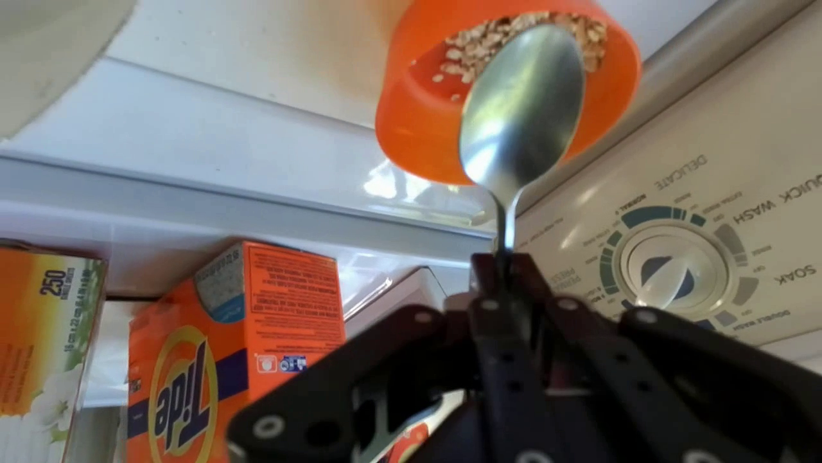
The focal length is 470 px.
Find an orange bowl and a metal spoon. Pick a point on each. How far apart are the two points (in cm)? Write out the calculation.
Orange bowl: at (418, 111), depth: about 25.8 cm
Metal spoon: at (523, 105), depth: about 13.9 cm
Offset across the image: about 4.2 cm
Depth offset = 25.8 - 13.9 = 11.9 cm
Total distance = sqrt(offset across the image^2 + depth offset^2) = sqrt(4.2^2 + 11.9^2) = 12.6 cm
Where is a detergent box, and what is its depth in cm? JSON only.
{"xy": [49, 281], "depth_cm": 34.7}
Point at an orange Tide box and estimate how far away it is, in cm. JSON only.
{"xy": [244, 325], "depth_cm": 35.0}
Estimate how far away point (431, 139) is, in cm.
26.3
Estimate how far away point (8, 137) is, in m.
0.17
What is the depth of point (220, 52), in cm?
22.4
